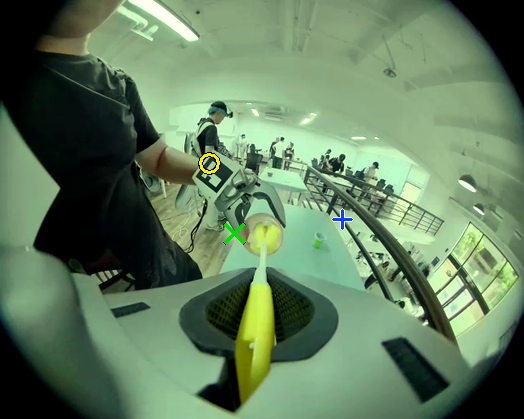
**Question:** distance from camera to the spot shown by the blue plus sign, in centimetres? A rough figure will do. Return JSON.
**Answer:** {"answer_cm": 112}

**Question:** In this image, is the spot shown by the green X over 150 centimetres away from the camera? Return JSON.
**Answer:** {"answer": true}

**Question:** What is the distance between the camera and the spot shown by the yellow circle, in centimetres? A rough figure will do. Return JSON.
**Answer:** {"answer_cm": 21}

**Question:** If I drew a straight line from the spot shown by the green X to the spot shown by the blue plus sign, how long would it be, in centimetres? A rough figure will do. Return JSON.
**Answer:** {"answer_cm": 152}

